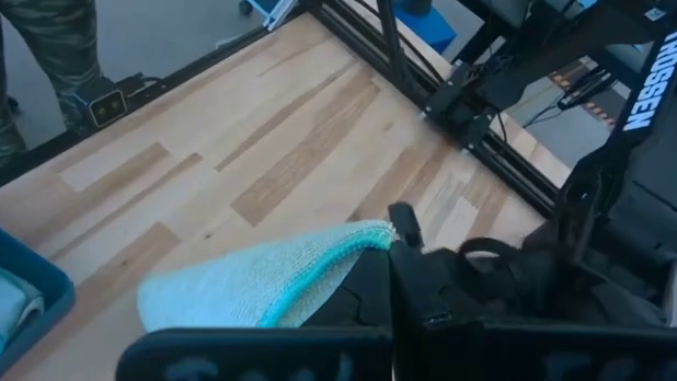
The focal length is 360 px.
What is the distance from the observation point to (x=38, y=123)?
1.21 metres

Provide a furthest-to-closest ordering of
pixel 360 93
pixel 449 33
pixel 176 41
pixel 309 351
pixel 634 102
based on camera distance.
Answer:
pixel 449 33
pixel 176 41
pixel 360 93
pixel 634 102
pixel 309 351

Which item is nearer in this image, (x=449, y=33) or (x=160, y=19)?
(x=160, y=19)

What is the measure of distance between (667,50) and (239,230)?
462mm

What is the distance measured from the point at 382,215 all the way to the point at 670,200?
36.5 cm

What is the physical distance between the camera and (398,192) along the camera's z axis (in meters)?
0.59

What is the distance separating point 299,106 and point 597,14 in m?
0.41

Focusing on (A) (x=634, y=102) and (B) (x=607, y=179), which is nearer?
(B) (x=607, y=179)

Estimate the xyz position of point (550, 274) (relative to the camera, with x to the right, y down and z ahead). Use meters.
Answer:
(0.153, 0.061, 0.253)

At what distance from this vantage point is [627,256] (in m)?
0.23

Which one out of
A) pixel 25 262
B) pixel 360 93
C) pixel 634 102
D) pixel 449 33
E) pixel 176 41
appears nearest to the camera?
pixel 634 102

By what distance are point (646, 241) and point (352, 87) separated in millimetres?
518

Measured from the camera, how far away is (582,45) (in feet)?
1.38

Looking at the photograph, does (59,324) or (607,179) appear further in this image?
(59,324)

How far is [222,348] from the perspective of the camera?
0.117 ft

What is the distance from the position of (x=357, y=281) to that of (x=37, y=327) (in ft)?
1.27

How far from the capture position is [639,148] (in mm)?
234

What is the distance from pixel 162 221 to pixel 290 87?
0.992ft

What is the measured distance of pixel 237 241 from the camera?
18.27 inches

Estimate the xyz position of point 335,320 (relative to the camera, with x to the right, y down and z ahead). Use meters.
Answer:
(0.000, 0.022, 0.061)

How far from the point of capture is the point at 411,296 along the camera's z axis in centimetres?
7.1

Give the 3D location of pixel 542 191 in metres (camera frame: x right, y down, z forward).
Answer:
(0.411, 0.001, 0.705)

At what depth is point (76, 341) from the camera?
14.32 inches
